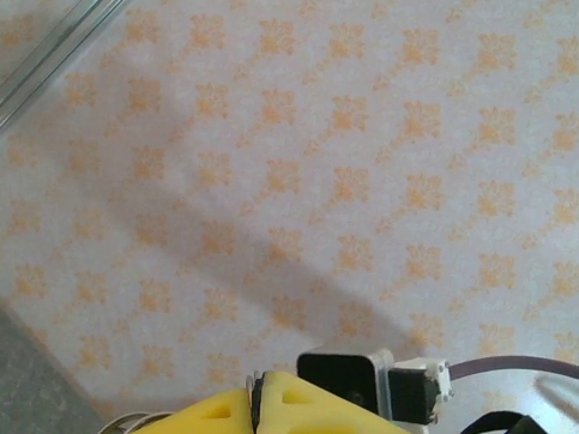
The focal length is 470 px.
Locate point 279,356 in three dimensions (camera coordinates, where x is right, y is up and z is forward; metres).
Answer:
(-0.014, -0.195, 0.655)

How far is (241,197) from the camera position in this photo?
25.51 inches

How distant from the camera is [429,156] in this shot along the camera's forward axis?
0.639 metres

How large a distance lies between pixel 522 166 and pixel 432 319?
0.232 m

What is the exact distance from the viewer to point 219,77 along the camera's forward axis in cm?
64.1

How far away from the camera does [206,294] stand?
65.4 centimetres

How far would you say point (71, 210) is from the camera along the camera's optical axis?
653 millimetres

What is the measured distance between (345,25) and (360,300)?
367mm

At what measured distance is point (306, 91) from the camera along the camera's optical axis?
2.099 feet

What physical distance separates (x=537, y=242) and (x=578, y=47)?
0.821ft

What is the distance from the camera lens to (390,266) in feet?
2.124

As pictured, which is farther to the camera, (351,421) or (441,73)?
(441,73)

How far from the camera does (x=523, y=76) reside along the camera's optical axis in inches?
24.73

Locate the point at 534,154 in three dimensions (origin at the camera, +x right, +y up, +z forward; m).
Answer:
(0.314, 0.081, 0.633)

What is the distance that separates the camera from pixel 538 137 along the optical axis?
0.632 m

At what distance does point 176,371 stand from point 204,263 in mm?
161

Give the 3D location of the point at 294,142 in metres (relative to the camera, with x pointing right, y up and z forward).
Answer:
(0.006, 0.101, 0.643)

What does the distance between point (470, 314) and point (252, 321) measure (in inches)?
11.57

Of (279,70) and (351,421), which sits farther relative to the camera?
(279,70)

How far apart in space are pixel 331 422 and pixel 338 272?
1.915 feet

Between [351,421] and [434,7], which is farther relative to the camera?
[434,7]
